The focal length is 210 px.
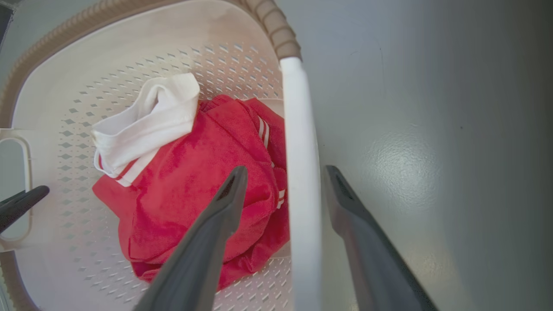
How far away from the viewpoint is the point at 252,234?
16.9 centimetres

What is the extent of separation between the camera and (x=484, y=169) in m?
0.177

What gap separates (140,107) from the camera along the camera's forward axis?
0.169 meters

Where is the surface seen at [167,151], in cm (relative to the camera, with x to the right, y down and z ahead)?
(-8.9, -0.3, 17.2)

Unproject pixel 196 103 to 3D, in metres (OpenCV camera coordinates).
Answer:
(-0.065, -0.042, 0.171)

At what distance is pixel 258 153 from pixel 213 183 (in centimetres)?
4.2

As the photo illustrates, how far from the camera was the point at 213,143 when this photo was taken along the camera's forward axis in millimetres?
168

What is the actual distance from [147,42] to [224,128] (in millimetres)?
83

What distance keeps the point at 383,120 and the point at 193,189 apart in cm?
18.1

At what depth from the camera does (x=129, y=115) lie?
16.8 centimetres

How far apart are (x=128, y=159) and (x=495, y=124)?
309 mm

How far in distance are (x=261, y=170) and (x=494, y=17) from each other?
0.741ft

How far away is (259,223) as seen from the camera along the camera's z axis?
0.168m

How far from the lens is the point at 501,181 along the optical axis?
0.560 ft

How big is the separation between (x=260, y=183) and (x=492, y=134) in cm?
20.0

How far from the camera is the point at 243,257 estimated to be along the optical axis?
6.81 inches

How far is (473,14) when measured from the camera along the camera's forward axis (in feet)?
0.598

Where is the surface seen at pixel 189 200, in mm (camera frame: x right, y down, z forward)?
(-69, 36, 169)
